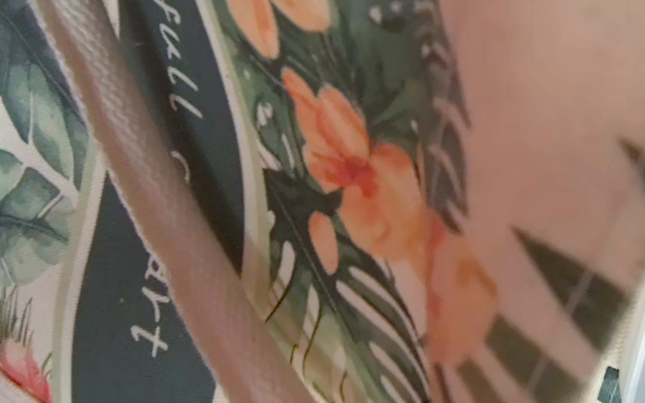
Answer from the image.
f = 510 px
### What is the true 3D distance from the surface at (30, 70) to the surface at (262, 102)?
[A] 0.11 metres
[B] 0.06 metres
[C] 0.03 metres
A

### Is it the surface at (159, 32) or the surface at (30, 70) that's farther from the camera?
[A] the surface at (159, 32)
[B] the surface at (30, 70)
B

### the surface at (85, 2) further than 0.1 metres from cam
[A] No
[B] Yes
B

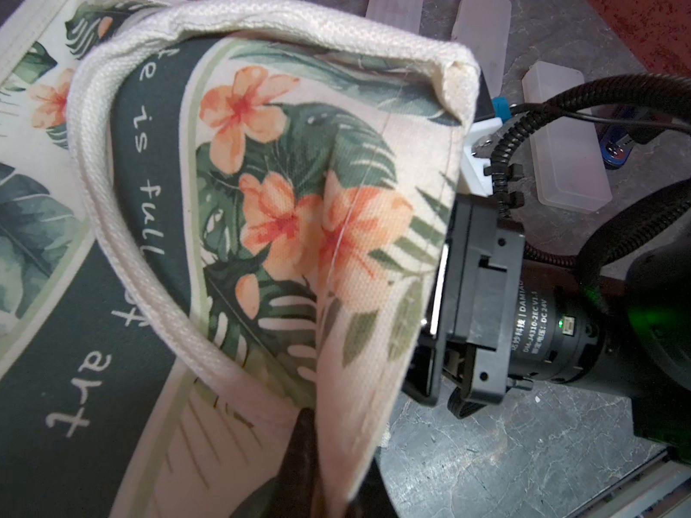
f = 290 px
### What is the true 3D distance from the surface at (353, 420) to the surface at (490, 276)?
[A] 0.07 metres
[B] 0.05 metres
A

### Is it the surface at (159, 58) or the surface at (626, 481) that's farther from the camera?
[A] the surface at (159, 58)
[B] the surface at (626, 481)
B

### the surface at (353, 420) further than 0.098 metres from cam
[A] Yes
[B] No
B

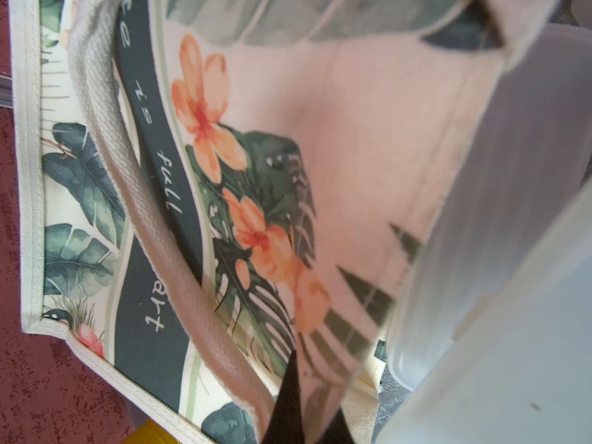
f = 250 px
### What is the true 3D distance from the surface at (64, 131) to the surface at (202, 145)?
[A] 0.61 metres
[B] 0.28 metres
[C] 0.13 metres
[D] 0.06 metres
C

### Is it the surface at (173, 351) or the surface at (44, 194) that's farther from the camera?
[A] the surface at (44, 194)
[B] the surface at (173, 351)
A

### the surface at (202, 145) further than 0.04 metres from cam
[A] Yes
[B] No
A

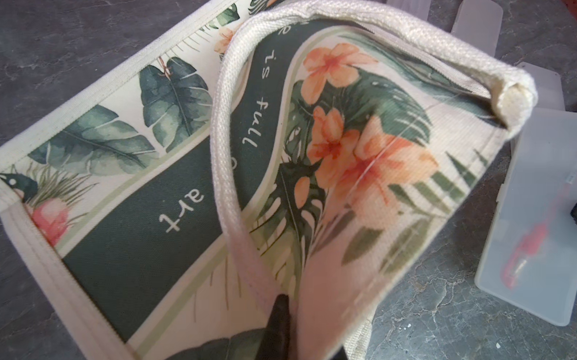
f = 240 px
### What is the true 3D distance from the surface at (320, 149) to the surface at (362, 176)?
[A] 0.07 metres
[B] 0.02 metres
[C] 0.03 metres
C

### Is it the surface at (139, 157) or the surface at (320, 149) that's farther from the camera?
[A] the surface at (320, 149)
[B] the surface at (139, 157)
B

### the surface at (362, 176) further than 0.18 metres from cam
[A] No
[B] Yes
A

